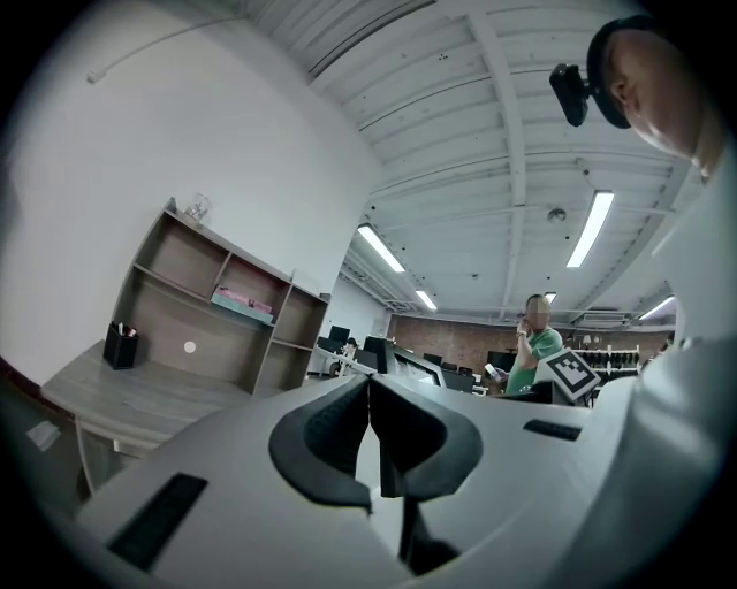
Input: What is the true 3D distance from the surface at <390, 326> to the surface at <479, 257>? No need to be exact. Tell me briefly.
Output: Straight line: 3.7 m.
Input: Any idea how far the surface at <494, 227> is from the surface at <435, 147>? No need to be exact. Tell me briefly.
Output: About 1.4 m apart.
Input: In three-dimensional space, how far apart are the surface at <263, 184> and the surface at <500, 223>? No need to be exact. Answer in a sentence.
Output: My estimate is 2.6 m.
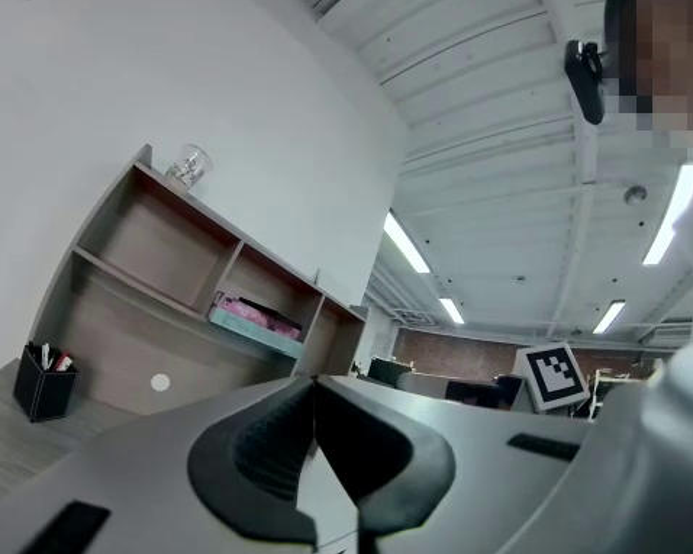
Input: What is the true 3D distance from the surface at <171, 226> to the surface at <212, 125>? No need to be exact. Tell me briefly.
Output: Straight line: 0.4 m.
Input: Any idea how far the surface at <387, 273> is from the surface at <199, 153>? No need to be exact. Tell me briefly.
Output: About 3.8 m apart.
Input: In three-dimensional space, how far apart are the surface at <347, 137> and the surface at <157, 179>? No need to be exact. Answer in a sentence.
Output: My estimate is 0.9 m.
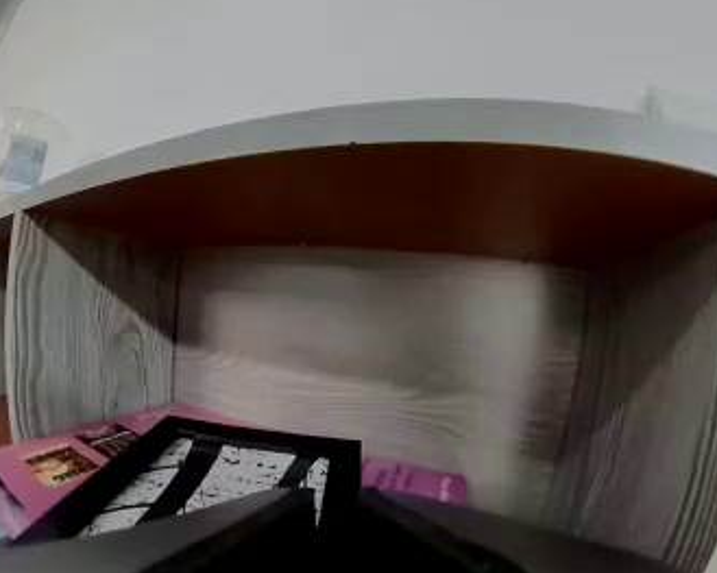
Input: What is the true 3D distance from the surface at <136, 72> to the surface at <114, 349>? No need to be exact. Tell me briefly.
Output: Straight line: 0.3 m.
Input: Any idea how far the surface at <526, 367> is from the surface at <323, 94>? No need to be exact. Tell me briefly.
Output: About 0.2 m apart.
